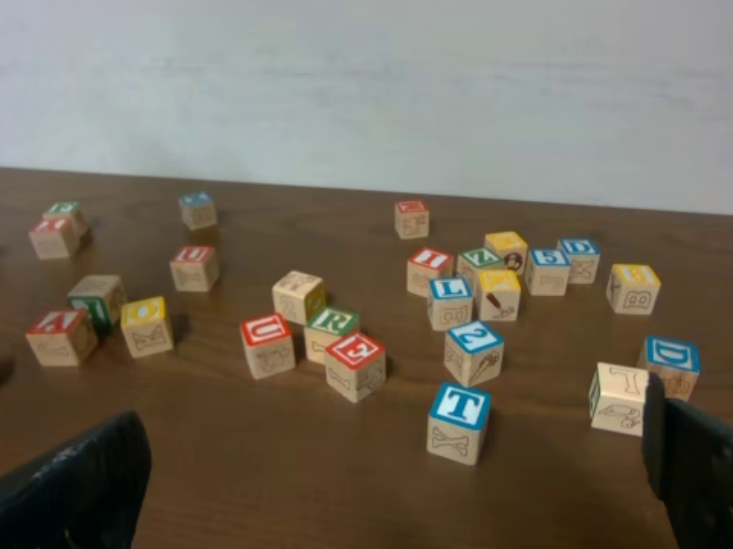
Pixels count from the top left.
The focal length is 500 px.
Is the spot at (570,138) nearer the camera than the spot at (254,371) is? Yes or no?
no
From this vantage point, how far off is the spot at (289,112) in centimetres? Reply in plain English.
From the lens, the spot at (289,112) is about 60.8 cm away.
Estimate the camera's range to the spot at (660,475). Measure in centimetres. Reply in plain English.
Seen from the camera, the spot at (660,475) lies at a depth of 9.0 cm.
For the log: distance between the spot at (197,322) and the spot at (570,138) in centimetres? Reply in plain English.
The straight-line distance between the spot at (197,322) and the spot at (570,138) is 43.9 cm.
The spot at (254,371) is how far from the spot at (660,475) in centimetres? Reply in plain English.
The real-world distance between the spot at (660,475) and the spot at (254,371) is approximately 29.0 cm.
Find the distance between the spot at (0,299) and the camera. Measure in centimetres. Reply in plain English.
The camera is separated from the spot at (0,299) by 44.6 cm.
